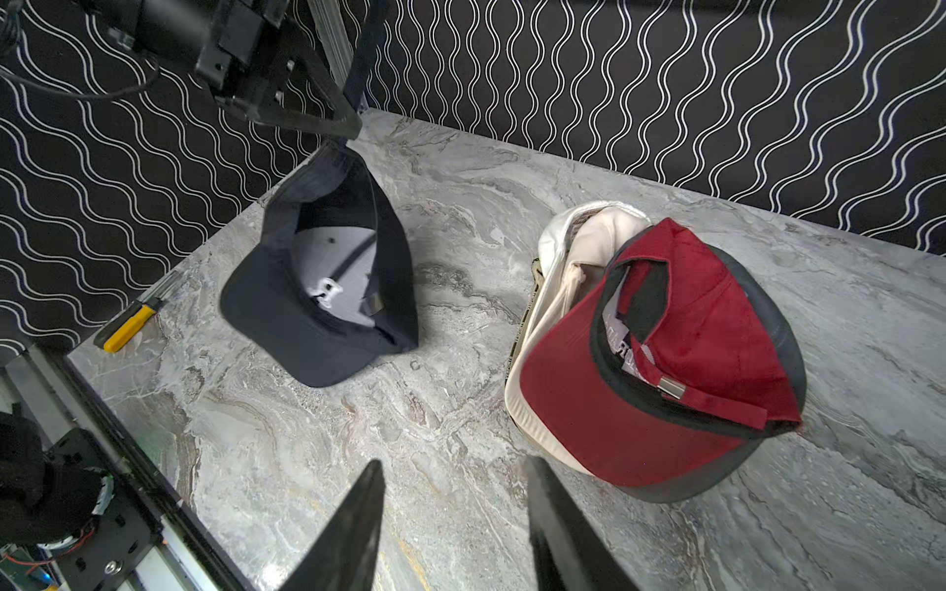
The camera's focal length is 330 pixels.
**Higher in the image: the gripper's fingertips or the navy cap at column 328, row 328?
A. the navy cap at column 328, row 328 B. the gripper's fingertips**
A.

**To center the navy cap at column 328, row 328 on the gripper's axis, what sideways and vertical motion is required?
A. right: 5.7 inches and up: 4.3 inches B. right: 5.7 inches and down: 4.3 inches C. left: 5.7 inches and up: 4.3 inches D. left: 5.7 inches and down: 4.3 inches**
D.

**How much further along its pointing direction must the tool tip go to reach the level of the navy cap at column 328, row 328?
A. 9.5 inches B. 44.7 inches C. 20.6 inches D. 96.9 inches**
A.

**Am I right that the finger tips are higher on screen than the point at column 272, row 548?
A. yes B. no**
A.

